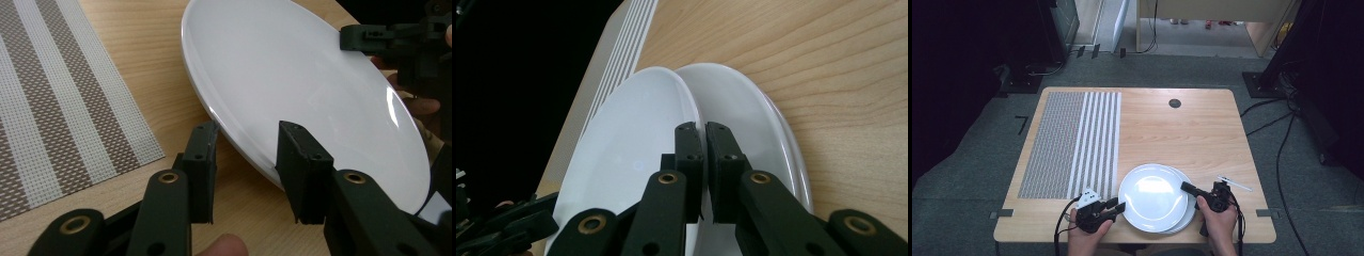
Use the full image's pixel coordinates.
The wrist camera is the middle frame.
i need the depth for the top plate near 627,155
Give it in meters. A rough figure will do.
0.21 m
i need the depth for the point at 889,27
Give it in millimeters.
103 mm
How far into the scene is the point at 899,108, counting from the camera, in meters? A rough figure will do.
0.09 m
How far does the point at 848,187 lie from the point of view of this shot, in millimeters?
93 mm
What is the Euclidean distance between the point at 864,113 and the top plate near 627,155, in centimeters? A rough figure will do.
17 cm
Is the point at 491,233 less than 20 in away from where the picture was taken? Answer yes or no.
yes
